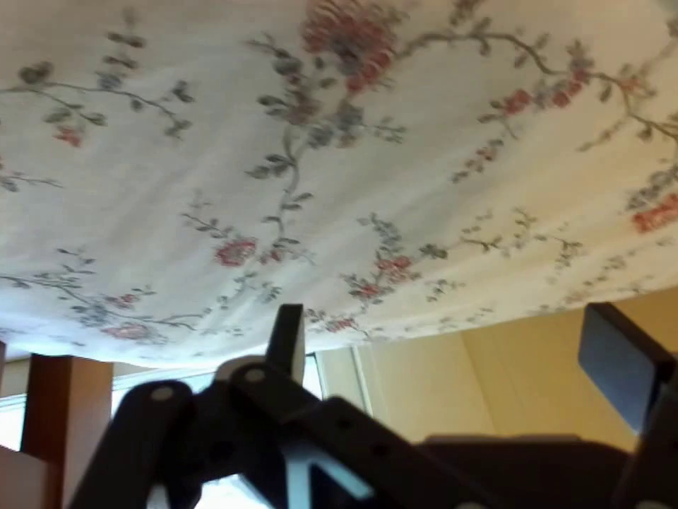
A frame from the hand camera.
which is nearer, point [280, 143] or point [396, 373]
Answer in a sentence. Between point [280, 143] and point [396, 373], the one more in the foreground is point [280, 143].
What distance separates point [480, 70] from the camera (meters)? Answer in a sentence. The distance between the camera and point [480, 70] comes out to 0.250 meters.
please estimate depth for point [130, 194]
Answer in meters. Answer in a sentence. Seen from the camera, point [130, 194] lies at a depth of 0.255 meters.
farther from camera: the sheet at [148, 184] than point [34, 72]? yes
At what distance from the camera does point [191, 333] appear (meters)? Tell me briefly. Point [191, 333] has a depth from the camera of 0.381 meters.
